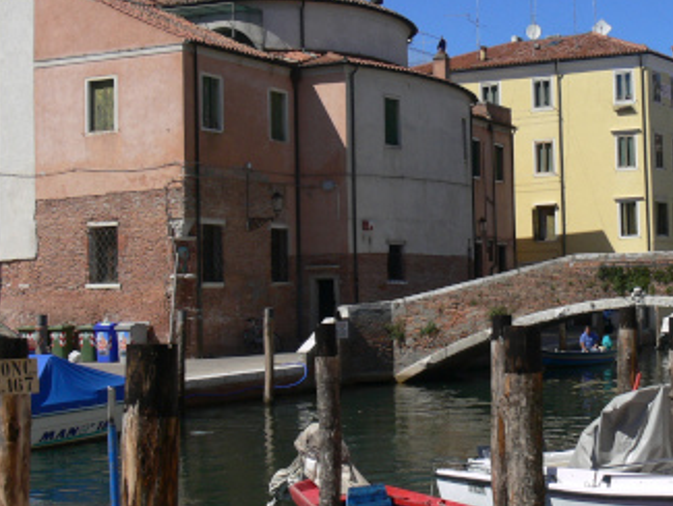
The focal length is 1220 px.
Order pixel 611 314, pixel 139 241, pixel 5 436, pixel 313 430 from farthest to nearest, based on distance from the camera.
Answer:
pixel 611 314
pixel 139 241
pixel 313 430
pixel 5 436

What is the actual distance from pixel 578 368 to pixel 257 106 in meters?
10.0

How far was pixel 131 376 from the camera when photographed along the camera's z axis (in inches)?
199

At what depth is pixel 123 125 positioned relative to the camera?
2543cm

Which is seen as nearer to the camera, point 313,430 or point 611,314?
point 313,430

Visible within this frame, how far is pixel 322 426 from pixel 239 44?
1847 centimetres

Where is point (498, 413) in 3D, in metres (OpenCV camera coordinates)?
(1.32, 1.32, 9.98)

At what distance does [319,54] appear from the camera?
28425mm

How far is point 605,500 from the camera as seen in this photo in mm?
9427

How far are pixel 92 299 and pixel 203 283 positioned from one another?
2498 millimetres

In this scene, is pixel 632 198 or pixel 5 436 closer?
pixel 5 436

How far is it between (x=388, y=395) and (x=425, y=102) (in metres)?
8.24

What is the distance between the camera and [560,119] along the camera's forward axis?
40969mm

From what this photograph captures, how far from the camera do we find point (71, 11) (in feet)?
85.5

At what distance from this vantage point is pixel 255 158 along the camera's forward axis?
26.5 meters

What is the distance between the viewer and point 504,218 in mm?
34394

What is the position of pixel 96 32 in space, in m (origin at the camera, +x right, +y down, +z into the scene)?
(-4.94, -4.56, 25.75)

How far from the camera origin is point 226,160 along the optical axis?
1008 inches

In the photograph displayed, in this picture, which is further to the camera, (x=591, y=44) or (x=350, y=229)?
(x=591, y=44)

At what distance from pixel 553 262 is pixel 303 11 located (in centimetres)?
844

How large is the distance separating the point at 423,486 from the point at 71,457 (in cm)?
524

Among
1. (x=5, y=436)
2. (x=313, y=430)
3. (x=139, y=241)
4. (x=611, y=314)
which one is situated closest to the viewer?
(x=5, y=436)

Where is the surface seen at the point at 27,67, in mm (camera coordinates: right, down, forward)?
(-6528, -3945, 26619)
